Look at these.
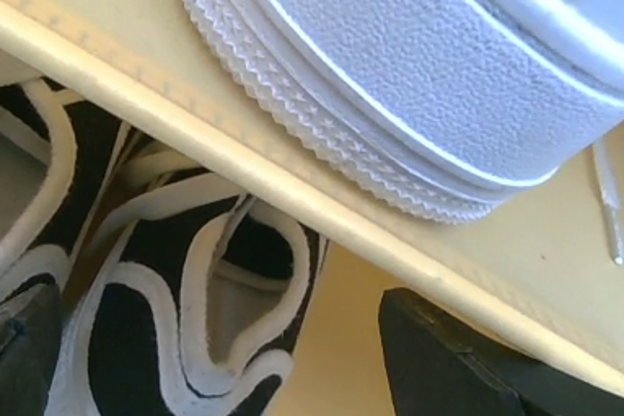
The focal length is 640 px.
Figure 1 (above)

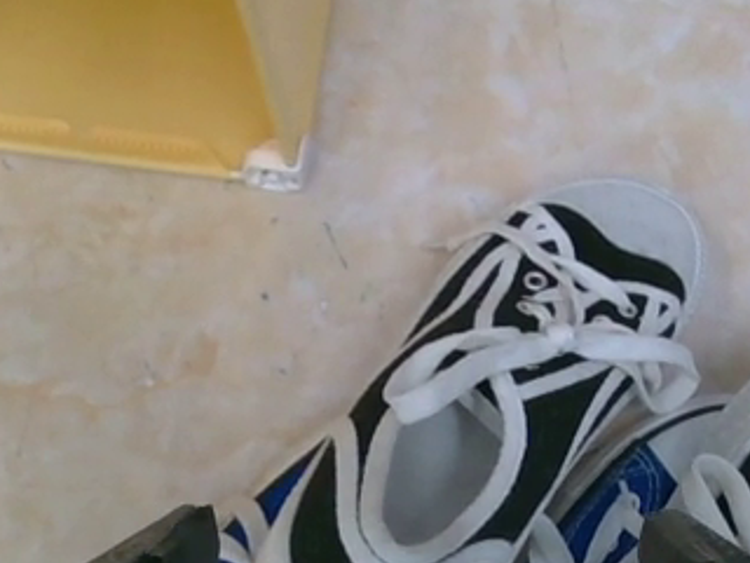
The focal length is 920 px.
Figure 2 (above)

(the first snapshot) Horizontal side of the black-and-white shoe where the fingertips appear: right
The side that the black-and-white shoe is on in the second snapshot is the right.
